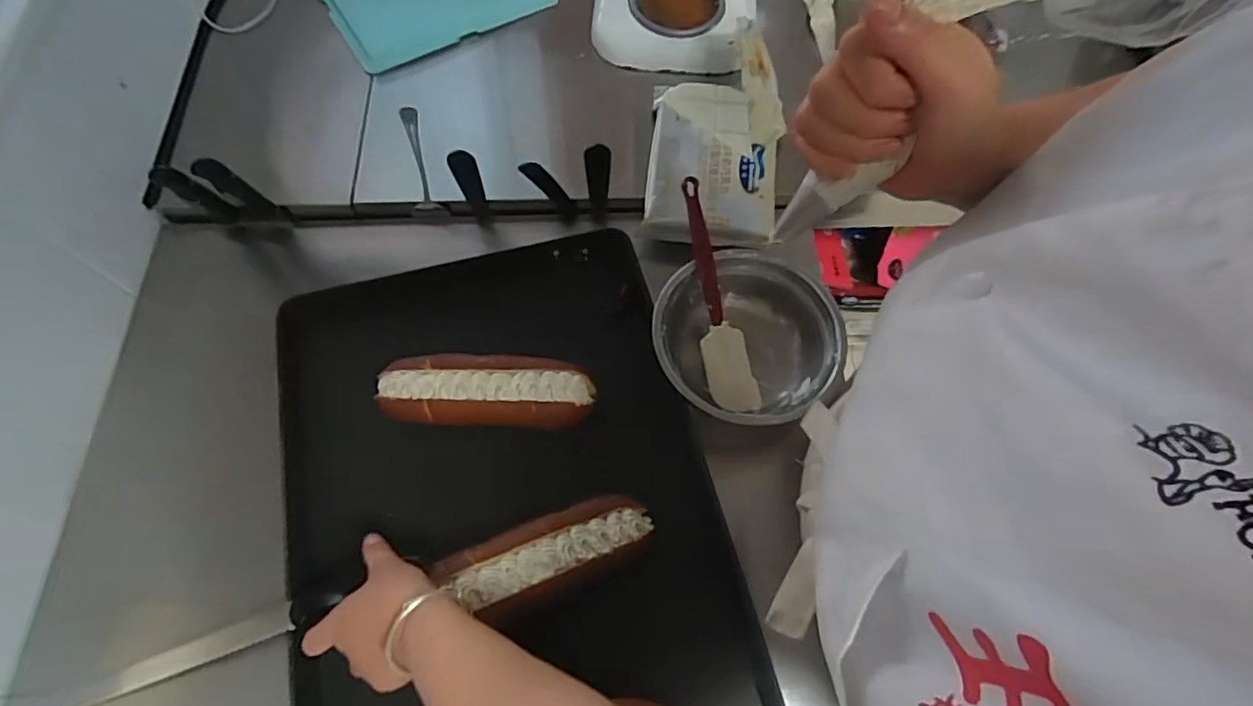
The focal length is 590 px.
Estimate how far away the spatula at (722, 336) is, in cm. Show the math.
Opposite edges: (682, 182), (749, 412)
Physical size ~ 26.1 cm
Size in pixels = sqrt((749 - 682)**2 + (412 - 182)**2) = 240 px
Distance from the camera = focal length * physical size / size in pixels = 590 * 26.1 / 240 = 64.2 cm
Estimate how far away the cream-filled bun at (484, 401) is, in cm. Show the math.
Opposite edges: (377, 387), (595, 396)
Physical size ~ 22.8 cm
Size in pixels = sqrt((595 - 377)**2 + (396 - 387)**2) = 218 px
Distance from the camera = focal length * physical size / size in pixels = 590 * 22.8 / 218 = 61.7 cm
